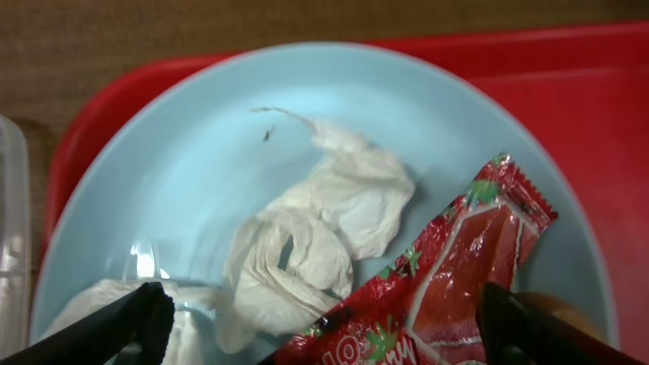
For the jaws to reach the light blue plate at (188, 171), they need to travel 5.7 cm left, 1.6 cm up and 5.4 cm forward.
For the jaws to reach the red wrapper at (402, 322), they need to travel 2.5 cm right, 1.1 cm down and 0.1 cm forward.
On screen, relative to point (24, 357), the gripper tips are higher.
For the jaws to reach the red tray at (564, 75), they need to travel 11.5 cm right, 5.0 cm up and 9.3 cm forward.
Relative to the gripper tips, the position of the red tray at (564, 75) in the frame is higher.
